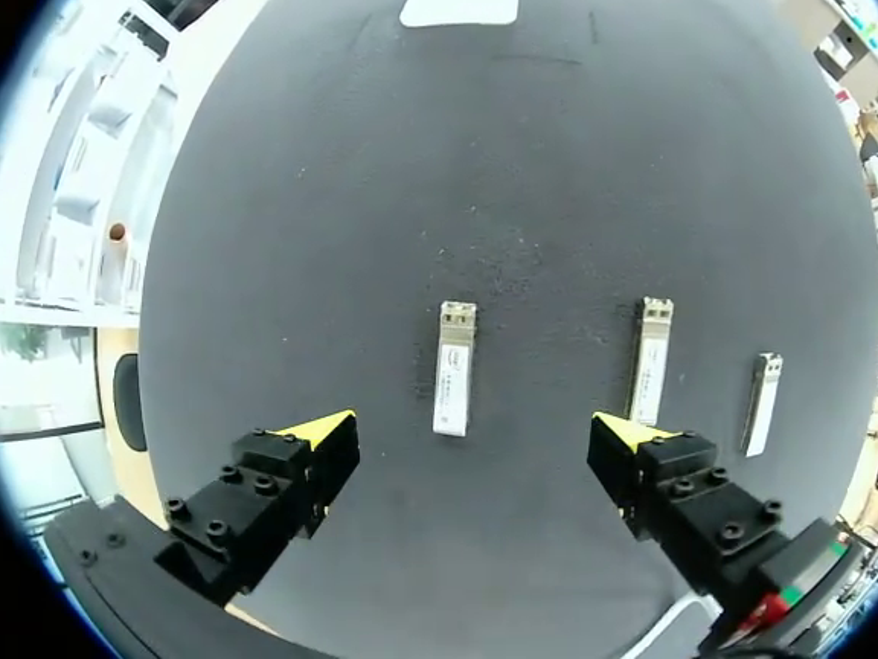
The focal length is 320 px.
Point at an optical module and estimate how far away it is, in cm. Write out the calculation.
Position in the image: (456, 368)
Edges: (449, 436), (459, 302)
Size in the image = √((459 − 449)² + (436 − 302)²) = 134 px
Real size ≈ 5.7 cm
Depth = focal length × real size / size in the image = 320 × 5.7 / 134 = 13.6 cm
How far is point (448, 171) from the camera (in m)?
0.143
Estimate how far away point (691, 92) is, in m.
0.134
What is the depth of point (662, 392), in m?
0.123
